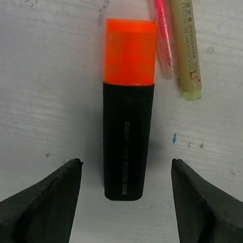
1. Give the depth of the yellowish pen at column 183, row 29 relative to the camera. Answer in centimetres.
14.0 centimetres
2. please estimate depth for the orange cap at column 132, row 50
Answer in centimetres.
13.1 centimetres
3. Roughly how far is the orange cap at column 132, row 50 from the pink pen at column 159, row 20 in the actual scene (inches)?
0.9 inches
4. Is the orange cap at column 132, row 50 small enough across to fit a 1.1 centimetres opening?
No
